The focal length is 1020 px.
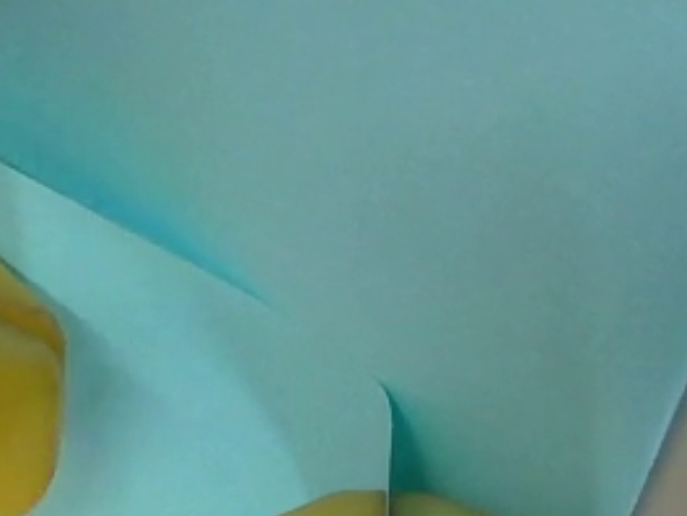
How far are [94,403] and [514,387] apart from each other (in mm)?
51

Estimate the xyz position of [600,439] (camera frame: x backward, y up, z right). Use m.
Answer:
(-0.083, -0.015, 0.021)

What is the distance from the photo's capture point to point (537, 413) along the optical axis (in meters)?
0.09

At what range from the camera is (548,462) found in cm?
8.7

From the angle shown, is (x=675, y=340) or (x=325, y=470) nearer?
(x=675, y=340)

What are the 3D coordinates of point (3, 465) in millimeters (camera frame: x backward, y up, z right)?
(-90, -18, -29)

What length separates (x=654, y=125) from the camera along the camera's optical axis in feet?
0.25

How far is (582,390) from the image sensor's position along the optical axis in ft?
0.27

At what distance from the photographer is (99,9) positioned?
10.6 centimetres

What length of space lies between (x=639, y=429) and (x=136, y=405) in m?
0.06

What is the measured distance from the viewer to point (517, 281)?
8.5 centimetres

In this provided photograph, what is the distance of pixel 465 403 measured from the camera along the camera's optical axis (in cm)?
9.0

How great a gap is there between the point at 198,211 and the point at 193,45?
0.02 m

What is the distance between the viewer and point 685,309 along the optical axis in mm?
77

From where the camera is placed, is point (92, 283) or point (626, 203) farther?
point (92, 283)

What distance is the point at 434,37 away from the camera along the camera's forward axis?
8.4cm

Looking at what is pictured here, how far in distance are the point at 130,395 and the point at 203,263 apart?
1.8cm

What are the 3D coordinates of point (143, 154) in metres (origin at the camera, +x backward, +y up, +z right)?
(-0.106, 0.011, -0.021)

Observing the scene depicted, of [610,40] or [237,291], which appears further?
[237,291]

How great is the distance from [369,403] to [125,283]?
0.03 metres
